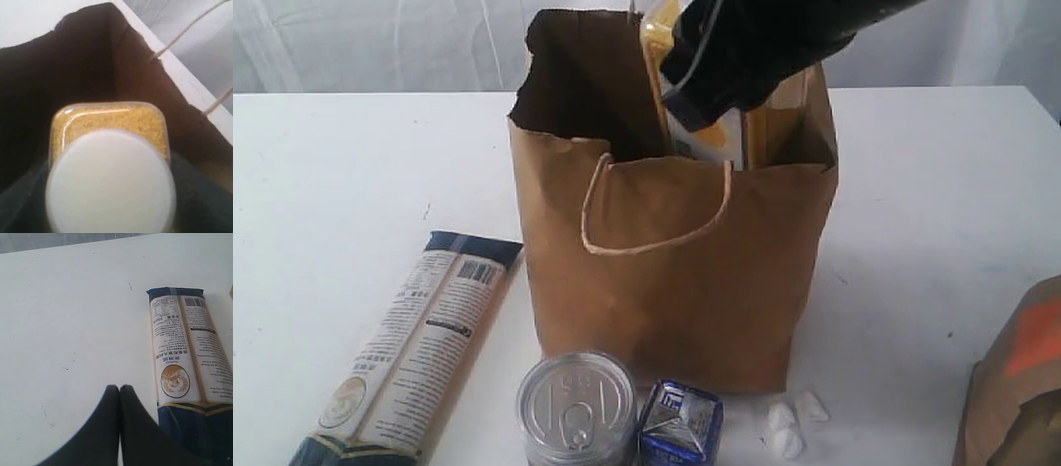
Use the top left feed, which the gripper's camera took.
For this image, determine the depth of the cap at <110, 182>. Give it in cm. A rough figure will do.
7
